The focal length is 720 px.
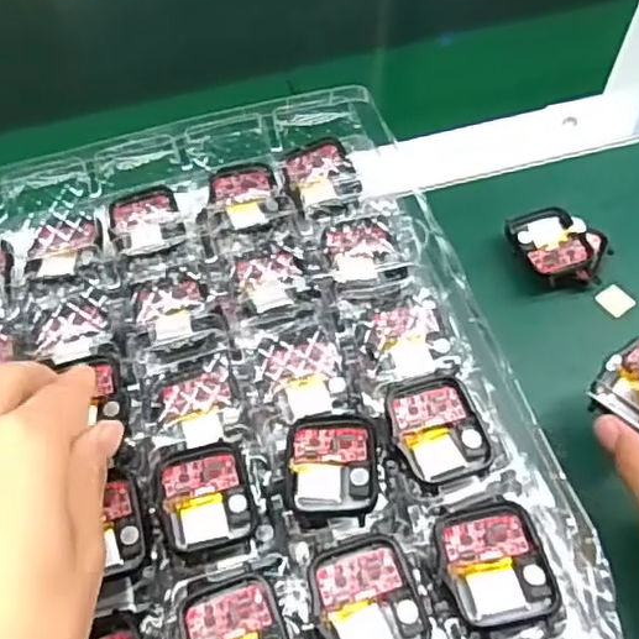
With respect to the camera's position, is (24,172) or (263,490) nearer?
(263,490)

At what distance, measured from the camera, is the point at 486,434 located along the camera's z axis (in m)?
0.313

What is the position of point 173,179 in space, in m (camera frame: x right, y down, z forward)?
(-0.079, -0.075, 0.382)

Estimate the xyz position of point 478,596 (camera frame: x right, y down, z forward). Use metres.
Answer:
(0.057, 0.100, 0.274)

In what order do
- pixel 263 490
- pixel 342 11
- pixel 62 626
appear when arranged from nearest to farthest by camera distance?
pixel 62 626 < pixel 263 490 < pixel 342 11

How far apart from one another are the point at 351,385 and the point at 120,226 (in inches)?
5.87

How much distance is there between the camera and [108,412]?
31.6 cm

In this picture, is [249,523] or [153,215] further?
[153,215]

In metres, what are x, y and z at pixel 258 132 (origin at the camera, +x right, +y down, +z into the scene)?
(-0.033, -0.103, 0.392)

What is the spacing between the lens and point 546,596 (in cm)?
27.3

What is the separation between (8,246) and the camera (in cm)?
36.5

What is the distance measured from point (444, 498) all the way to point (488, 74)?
2.151 feet

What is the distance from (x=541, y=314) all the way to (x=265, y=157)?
0.179m

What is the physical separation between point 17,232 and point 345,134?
0.601 ft

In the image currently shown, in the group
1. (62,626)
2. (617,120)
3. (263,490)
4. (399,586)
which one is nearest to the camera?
(62,626)

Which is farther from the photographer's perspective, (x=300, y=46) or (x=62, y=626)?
(x=300, y=46)

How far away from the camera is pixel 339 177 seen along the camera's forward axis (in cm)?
38.7

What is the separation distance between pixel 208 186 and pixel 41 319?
0.113 meters

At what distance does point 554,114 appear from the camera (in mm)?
479

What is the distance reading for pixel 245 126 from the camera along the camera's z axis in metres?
0.392

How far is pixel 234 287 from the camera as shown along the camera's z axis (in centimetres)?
35.5

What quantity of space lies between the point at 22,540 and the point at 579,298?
321 mm

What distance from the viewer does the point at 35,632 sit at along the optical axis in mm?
203
